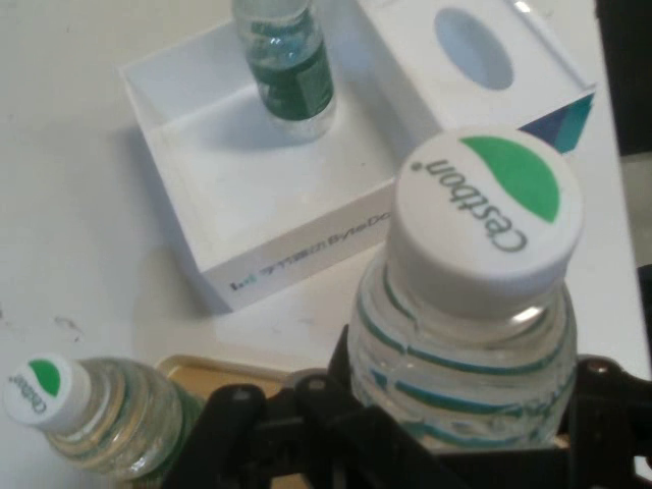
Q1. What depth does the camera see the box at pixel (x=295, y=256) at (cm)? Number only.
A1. 43.3

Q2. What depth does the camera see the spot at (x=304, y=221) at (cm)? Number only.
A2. 40.4

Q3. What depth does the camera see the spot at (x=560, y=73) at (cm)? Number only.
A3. 43.7

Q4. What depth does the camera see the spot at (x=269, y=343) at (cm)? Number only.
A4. 45.1

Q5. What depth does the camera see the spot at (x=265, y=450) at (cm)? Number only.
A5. 12.5

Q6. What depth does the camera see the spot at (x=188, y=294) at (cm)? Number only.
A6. 47.7

